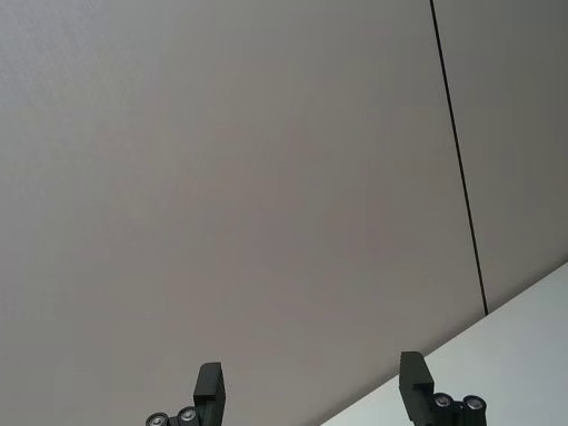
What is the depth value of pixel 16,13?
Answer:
Approximately 11.4 inches
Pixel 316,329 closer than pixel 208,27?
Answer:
No
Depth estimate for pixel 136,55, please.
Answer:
Approximately 12.8 inches
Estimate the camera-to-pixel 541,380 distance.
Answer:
Approximately 15.7 inches
